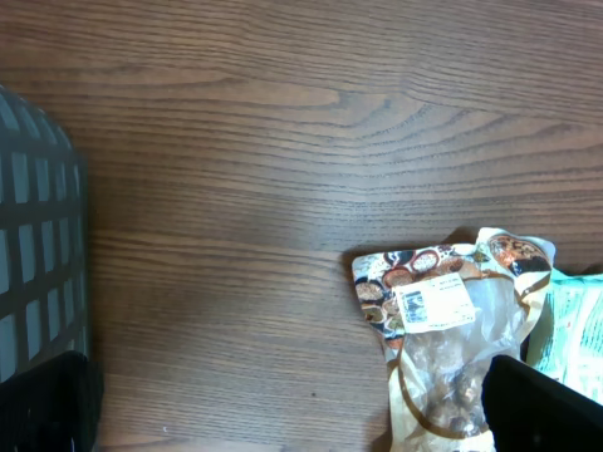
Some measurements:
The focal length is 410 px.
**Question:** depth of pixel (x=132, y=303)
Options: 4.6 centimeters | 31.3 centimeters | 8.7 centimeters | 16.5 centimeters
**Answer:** 31.3 centimeters

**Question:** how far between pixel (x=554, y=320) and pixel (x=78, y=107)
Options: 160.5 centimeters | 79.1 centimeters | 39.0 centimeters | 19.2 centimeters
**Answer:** 39.0 centimeters

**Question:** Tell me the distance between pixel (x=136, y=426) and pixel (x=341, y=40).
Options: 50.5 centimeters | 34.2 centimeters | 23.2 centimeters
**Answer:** 34.2 centimeters

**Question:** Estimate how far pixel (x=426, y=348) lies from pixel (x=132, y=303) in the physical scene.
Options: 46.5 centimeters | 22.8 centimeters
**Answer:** 22.8 centimeters

